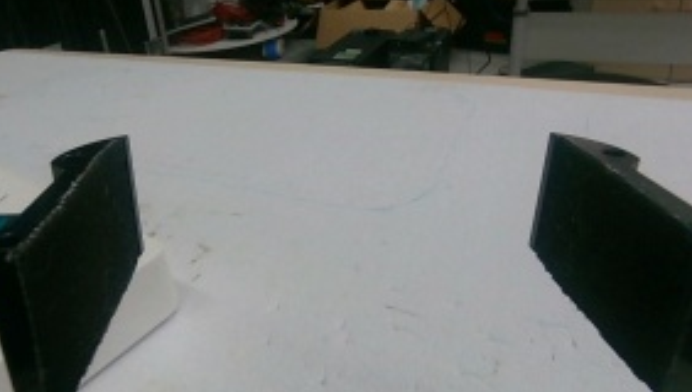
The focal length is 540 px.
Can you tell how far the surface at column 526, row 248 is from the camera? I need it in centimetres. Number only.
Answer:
24.2
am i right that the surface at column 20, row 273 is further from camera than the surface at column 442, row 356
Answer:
No
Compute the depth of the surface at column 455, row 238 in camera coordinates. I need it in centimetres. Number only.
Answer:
24.9
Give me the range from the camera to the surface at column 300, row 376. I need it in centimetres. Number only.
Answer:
18.2
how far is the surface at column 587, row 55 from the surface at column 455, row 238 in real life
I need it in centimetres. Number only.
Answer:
169.9
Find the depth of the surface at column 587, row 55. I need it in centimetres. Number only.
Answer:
173.0
